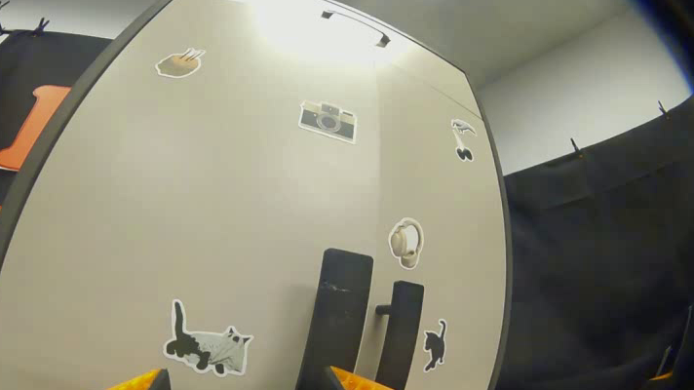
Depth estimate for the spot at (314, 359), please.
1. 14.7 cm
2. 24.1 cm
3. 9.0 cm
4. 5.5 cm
1.
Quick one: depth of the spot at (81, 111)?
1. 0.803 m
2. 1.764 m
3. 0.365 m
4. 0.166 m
4.
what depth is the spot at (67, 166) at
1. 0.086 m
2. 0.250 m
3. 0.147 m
3.
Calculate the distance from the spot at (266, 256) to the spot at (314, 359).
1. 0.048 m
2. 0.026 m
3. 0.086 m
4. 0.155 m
3.
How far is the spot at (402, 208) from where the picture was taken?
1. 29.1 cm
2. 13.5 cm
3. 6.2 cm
1.
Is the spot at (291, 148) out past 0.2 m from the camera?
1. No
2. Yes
2.
